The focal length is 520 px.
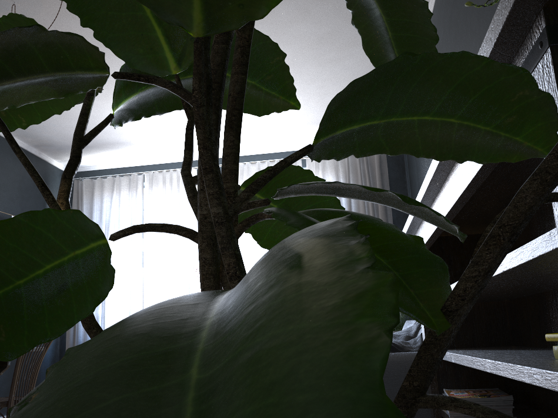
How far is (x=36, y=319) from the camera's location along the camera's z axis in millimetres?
368

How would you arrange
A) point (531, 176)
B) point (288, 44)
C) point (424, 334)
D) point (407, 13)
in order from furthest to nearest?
point (288, 44) → point (424, 334) → point (407, 13) → point (531, 176)

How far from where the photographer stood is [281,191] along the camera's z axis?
39 cm

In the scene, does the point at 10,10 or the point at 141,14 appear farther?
the point at 10,10

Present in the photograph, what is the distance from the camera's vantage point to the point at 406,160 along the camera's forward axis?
6.05m

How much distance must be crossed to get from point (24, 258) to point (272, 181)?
27cm

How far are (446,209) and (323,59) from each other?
3.15 m

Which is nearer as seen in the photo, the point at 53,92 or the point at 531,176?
the point at 531,176

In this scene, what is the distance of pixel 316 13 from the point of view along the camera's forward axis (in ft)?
12.6

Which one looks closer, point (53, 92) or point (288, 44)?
point (53, 92)

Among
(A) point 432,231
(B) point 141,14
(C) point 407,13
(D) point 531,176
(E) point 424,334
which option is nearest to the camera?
(D) point 531,176

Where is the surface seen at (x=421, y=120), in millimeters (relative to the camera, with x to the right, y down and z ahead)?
(114, -71, 417)

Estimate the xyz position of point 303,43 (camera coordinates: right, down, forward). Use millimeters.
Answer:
(193, -1331, 4204)

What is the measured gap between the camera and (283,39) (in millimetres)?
4144

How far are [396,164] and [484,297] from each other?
4276 millimetres

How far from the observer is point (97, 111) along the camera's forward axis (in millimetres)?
5234

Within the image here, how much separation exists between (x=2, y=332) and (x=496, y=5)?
8.12 ft

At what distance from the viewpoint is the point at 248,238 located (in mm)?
6066

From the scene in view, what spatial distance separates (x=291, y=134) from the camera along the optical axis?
19.9ft

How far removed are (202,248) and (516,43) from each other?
2.26 feet

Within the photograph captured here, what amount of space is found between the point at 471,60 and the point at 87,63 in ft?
0.91

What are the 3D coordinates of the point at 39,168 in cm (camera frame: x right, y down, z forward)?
(-285, -48, 620)

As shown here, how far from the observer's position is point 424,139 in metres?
0.45
